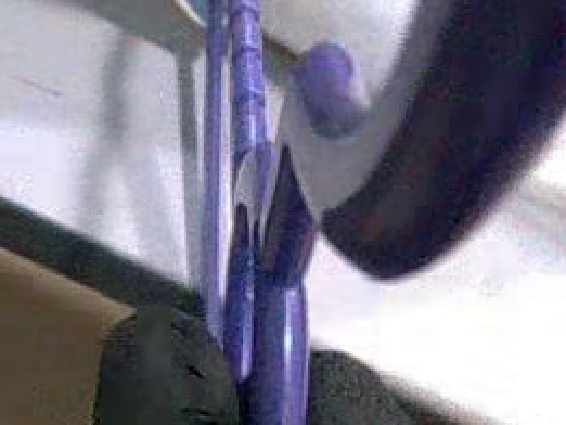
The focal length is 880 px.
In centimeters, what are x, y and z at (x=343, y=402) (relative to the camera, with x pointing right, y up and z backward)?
(0.5, -1.7, -7.7)

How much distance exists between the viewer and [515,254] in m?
0.262

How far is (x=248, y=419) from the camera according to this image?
0.238ft

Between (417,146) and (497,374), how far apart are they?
183mm

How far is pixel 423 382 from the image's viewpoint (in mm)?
215

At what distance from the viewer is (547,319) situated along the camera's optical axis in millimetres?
250

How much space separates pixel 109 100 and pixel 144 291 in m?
0.058

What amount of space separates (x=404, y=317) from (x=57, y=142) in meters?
0.099

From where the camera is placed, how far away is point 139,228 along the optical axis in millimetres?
210

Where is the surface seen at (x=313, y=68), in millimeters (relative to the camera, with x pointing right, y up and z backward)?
(2, 11, -71)

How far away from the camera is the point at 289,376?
7.4cm

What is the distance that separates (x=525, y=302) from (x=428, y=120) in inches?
8.12

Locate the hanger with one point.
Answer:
[259,254]

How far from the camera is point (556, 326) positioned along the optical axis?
0.250 meters

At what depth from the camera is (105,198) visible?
21.2 centimetres
